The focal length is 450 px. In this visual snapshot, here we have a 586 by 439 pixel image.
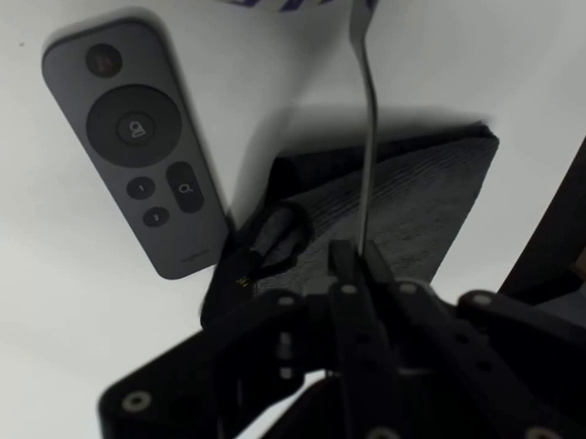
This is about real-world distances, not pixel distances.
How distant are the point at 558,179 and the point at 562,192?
1846 millimetres

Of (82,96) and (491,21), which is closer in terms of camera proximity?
(82,96)

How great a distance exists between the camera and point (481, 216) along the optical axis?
1.160 ft

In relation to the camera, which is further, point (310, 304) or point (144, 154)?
point (144, 154)

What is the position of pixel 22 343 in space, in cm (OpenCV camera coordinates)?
(-15.4, 7.1, 24.7)

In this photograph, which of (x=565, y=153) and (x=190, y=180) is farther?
(x=565, y=153)

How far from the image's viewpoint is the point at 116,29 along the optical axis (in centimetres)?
16.1

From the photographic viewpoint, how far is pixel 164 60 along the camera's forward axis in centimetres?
17.5

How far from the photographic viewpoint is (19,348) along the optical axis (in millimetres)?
249

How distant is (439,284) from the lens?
0.396 metres

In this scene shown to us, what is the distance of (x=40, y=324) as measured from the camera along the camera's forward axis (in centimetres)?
24.3

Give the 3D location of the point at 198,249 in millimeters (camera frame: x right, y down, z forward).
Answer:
(-53, 16, 246)

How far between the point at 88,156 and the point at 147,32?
0.190ft

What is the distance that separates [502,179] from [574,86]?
7.3 cm

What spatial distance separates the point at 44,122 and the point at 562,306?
9.486ft

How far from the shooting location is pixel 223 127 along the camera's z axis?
0.695 ft

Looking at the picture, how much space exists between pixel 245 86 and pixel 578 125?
257 millimetres

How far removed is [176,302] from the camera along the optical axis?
0.905ft

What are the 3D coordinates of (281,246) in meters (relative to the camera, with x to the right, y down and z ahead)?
(-0.006, 0.014, 0.243)

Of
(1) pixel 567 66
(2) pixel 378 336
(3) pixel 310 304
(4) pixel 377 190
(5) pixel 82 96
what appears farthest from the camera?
(1) pixel 567 66

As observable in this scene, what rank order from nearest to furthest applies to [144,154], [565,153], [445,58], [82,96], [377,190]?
[82,96]
[144,154]
[377,190]
[445,58]
[565,153]

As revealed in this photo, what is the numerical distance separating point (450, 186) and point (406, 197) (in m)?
0.036

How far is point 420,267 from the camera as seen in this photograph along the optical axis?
32.7 cm
